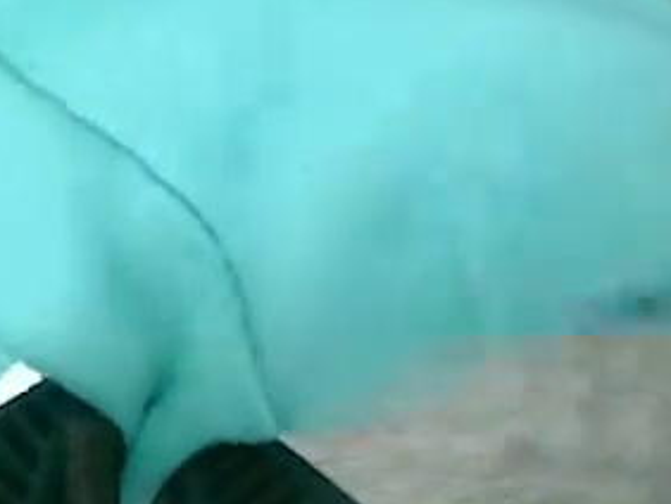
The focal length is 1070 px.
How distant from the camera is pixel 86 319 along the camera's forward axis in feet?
0.396

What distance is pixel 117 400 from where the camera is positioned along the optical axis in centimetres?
12.4

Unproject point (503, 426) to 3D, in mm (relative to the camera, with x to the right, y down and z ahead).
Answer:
(29, 31, 196)

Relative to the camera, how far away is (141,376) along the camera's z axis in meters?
0.125

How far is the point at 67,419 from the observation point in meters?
0.119

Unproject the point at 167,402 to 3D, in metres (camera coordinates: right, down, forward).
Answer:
(-0.020, 0.018, 0.127)

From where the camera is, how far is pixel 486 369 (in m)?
0.191

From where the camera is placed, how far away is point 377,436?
19.5 cm

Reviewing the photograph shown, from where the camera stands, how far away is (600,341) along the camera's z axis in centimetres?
19.0

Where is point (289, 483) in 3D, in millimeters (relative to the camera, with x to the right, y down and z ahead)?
(-5, 24, 113)

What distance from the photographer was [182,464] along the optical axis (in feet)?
0.400

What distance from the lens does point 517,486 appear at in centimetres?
20.3
